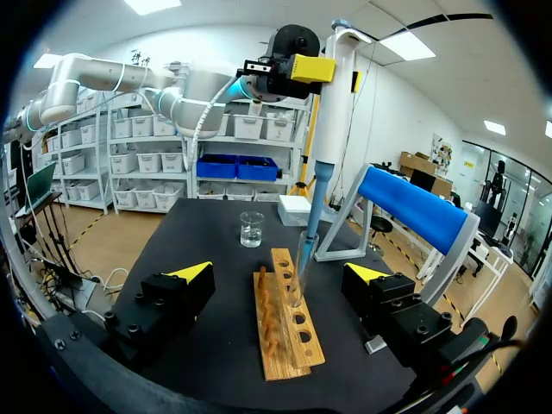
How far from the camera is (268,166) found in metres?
2.176

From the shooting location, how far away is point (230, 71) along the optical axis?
10.86 inches

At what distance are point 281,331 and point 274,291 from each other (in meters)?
0.094

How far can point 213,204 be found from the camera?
2.312ft

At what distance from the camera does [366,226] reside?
45.5cm

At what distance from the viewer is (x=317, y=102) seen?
1.614 m

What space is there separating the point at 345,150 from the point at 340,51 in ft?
8.803

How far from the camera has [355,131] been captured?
245.1 centimetres

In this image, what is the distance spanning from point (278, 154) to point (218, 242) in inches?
80.78

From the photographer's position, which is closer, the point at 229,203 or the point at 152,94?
the point at 152,94

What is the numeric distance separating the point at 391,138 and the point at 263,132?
2278 millimetres

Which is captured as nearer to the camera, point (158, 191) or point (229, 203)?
point (229, 203)

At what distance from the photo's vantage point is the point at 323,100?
129 mm

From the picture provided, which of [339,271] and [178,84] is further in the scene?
[178,84]

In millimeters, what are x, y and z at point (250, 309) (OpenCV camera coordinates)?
(-56, 205, 302)

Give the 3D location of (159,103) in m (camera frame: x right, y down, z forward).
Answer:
(-0.344, -0.281, 0.382)

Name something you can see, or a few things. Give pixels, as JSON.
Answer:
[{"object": "rack", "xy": [285, 323]}]

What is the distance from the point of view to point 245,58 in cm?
177.2
